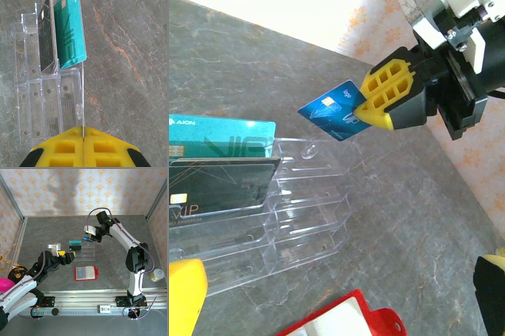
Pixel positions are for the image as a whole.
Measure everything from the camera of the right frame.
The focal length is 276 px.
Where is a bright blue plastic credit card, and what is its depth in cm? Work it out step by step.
Position in the image: (335, 112)
Edge pixels: (318, 127), (365, 99)
Apparent size = √((365 - 318)² + (127 - 99)²) = 55 px
True size ≈ 5.2 cm
Depth = focal length × true size / apparent size = 276 × 5.2 / 55 = 26.1 cm
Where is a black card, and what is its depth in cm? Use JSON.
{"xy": [222, 190], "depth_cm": 22.3}
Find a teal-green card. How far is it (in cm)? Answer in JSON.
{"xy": [215, 134], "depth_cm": 21.7}
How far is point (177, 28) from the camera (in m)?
0.415
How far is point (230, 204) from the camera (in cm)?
23.5
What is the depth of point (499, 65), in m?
0.217
